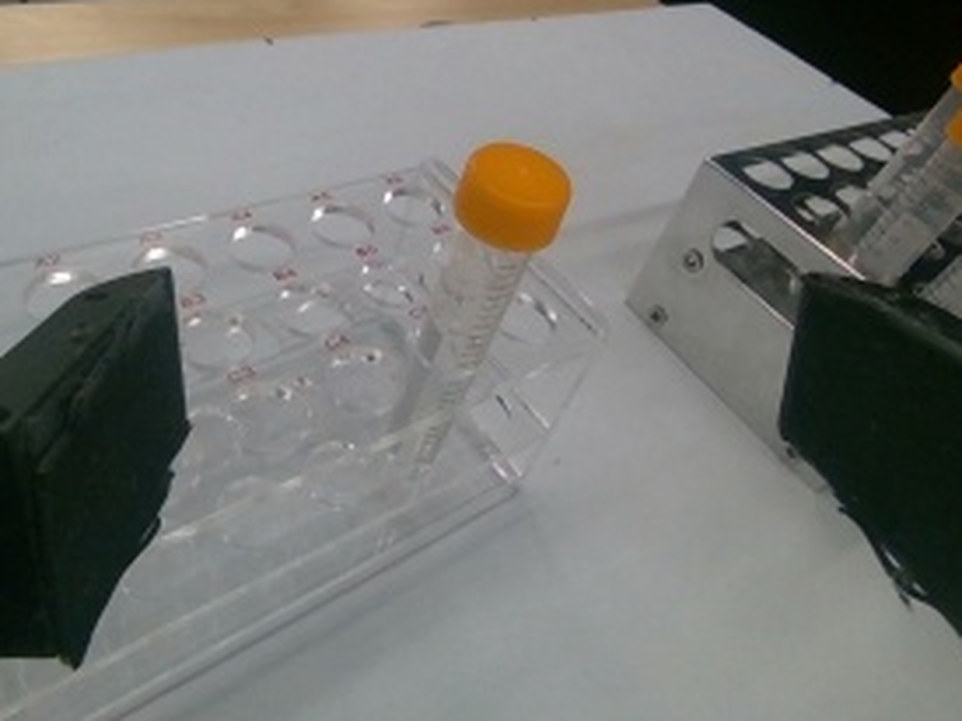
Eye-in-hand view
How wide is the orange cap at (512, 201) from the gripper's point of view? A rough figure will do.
2 cm

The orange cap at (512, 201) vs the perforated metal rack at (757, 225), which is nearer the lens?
the orange cap

